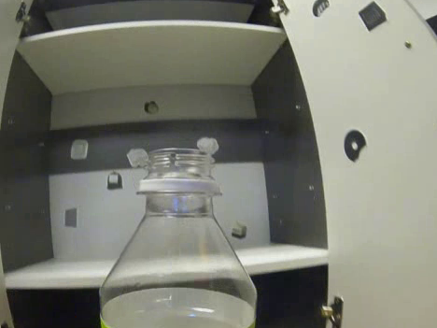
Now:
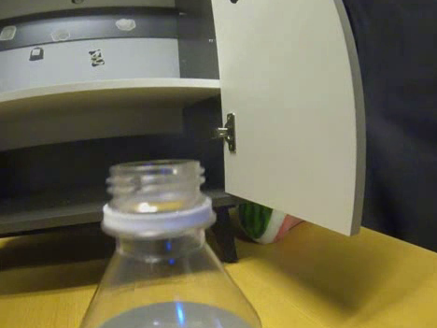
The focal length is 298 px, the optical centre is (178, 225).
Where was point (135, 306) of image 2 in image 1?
moved
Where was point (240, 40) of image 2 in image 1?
[360, 214]
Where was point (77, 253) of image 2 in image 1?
out of view
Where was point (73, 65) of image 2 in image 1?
hidden
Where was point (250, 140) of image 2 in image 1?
out of view
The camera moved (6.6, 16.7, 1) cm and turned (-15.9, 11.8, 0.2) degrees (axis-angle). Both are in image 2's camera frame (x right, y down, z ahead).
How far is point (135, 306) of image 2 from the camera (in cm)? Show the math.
In image 1: it moved, so can't triangulate
Depth ~ 8.6 cm
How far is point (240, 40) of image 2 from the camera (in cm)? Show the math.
In image 1: (360, 214)
Lens distortion: too large to triangulate
Depth ~ 30.9 cm
